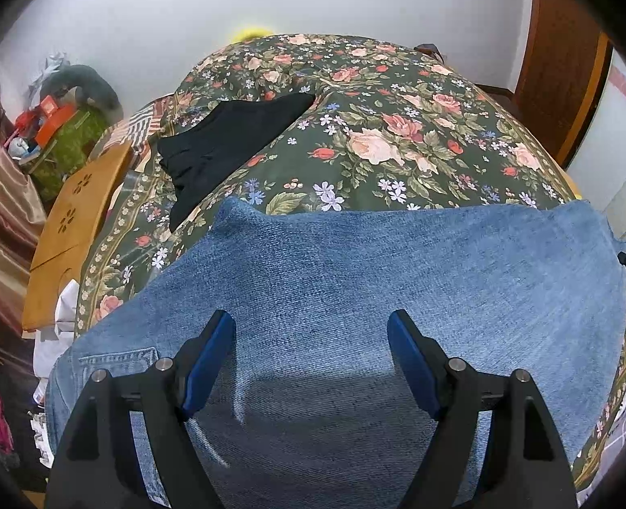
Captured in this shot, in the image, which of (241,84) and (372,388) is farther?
(241,84)

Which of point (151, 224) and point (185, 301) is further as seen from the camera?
point (151, 224)

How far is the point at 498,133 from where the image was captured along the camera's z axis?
278mm

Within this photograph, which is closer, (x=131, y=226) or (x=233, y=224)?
(x=233, y=224)

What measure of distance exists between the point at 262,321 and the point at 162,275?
87 mm

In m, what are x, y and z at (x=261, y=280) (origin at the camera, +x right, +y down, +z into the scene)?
(-0.025, 0.013, 0.121)

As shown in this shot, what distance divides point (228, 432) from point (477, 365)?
126mm

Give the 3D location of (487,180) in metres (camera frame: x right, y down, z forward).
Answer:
(0.220, -0.091, 0.246)

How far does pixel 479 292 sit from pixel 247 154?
0.960ft

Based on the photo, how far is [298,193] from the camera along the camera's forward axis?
0.196 metres

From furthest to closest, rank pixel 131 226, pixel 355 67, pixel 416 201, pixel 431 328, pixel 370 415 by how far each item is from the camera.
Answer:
pixel 355 67, pixel 131 226, pixel 416 201, pixel 431 328, pixel 370 415

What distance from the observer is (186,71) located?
39.54 inches

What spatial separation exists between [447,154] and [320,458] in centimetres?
32.2

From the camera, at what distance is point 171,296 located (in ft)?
0.460

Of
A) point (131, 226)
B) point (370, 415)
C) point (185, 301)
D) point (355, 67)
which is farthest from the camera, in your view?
point (355, 67)

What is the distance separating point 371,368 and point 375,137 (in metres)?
0.226

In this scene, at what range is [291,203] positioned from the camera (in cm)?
19.2

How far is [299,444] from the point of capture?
86 mm

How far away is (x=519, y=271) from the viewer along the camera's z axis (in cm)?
13.1

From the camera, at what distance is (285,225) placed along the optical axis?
0.132 m

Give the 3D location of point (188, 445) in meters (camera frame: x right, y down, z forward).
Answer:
(-0.030, 0.047, 0.042)

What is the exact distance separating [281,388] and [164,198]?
348 mm

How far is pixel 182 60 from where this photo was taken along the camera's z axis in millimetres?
931
